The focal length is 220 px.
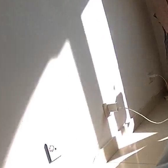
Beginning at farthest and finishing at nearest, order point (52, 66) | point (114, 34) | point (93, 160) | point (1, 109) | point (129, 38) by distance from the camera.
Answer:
point (129, 38), point (114, 34), point (93, 160), point (52, 66), point (1, 109)

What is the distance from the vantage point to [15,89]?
82.4 cm

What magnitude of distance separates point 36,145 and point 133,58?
122.5 cm

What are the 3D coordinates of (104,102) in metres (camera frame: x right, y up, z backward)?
(0.124, -0.113, -1.329)

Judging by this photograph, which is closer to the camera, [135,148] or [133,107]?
[135,148]

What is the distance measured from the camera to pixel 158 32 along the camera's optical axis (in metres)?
2.341

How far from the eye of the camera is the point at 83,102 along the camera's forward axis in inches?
45.52

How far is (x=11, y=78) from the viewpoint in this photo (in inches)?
32.03

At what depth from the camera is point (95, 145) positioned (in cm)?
118.3

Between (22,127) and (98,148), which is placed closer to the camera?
(22,127)

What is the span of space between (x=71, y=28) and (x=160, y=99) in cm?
137.1

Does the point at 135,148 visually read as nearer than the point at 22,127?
No

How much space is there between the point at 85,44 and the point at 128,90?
57.7 cm

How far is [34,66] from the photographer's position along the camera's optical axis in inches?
36.25

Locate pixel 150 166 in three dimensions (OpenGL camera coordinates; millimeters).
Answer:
(352, -426, -1051)

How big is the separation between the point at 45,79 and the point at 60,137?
0.901 feet

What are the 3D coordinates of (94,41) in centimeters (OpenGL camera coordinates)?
(5.8, 26.8, -133.9)

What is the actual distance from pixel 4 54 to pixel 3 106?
0.663 ft

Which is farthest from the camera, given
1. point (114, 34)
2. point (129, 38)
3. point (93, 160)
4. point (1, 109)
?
point (129, 38)

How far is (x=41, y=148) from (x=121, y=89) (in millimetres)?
829

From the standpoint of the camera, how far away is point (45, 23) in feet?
3.327

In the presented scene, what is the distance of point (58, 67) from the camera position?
104.3 centimetres

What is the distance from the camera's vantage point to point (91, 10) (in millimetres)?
1366
